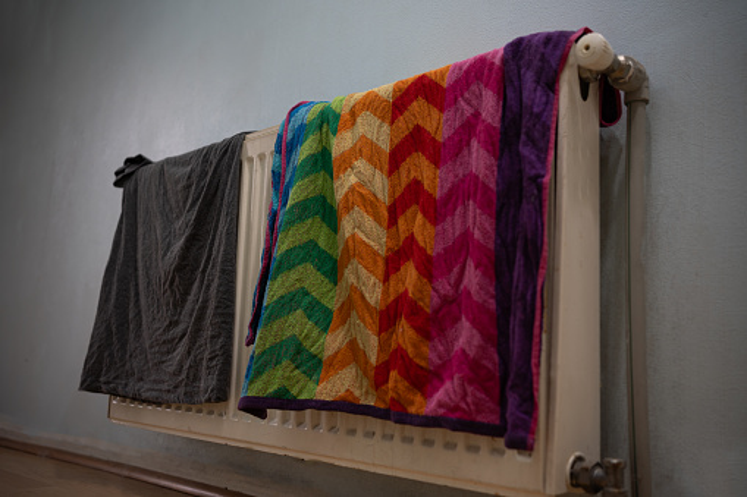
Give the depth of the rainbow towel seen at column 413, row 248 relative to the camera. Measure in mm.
about 1527 mm
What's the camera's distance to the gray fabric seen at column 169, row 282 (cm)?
about 193.9 cm
